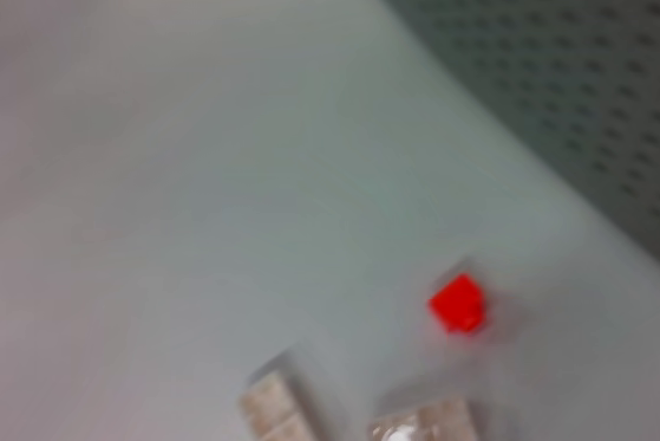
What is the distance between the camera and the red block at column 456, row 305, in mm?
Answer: roughly 233 mm
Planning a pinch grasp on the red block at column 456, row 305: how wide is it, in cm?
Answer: roughly 1.7 cm
